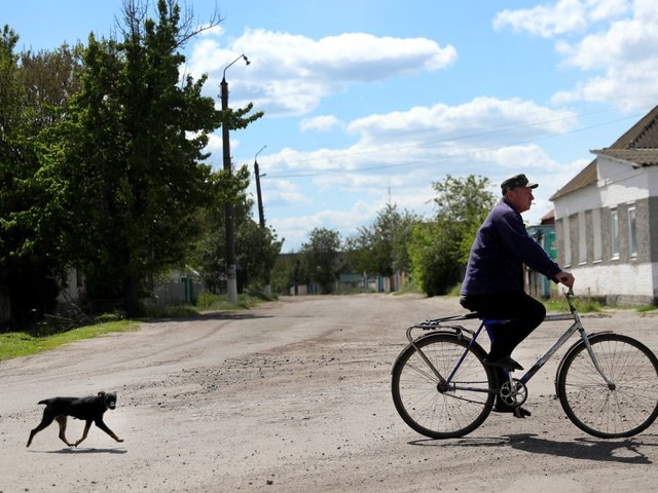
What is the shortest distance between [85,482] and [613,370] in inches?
152

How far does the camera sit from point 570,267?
37579 mm

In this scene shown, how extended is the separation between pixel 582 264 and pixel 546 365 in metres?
23.1

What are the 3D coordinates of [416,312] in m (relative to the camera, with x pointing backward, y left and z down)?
(-30.59, -2.55, 1.93)

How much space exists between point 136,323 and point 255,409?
68.7 ft

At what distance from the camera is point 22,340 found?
2644 cm

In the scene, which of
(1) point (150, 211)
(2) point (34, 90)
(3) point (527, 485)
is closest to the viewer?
(3) point (527, 485)

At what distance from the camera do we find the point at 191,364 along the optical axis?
15.6 metres

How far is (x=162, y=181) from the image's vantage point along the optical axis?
35.6 meters

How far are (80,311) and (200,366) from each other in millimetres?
22075

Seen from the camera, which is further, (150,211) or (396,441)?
(150,211)

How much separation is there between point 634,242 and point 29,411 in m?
23.3

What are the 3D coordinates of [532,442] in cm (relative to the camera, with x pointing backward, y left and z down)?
(-772, -149, 143)

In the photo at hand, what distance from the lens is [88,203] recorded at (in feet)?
113

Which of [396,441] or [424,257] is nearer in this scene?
[396,441]

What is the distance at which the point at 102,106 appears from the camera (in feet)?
114

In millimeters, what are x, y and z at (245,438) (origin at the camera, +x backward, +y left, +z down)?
(-8402, 665, 1522)

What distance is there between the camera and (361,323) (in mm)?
25595

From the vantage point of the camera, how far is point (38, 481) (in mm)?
6949

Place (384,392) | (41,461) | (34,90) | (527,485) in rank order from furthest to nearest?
1. (34,90)
2. (384,392)
3. (41,461)
4. (527,485)

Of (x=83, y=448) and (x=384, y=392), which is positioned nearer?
(x=83, y=448)

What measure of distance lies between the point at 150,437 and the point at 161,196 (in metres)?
27.6

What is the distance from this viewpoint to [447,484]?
254 inches
